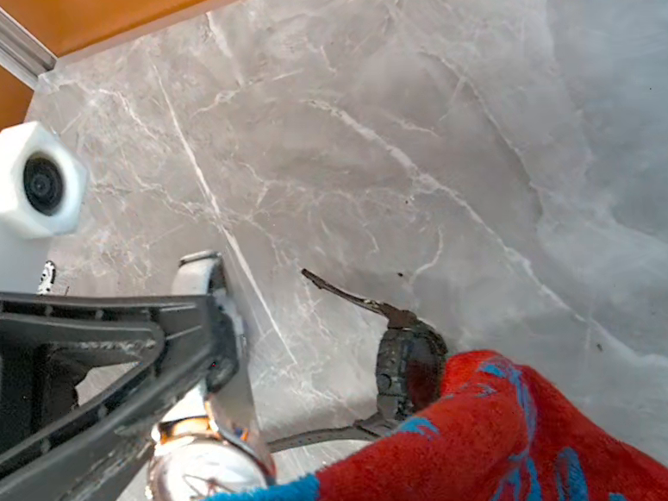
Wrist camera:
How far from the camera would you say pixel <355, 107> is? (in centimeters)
Roughly 46.3 cm.
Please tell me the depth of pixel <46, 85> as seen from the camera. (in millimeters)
Looks like 724 mm.
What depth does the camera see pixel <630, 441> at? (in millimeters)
308 mm.
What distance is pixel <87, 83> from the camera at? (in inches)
Looks like 26.4 in.
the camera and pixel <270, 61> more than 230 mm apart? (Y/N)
Y
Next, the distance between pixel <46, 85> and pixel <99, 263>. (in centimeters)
~33.0 cm
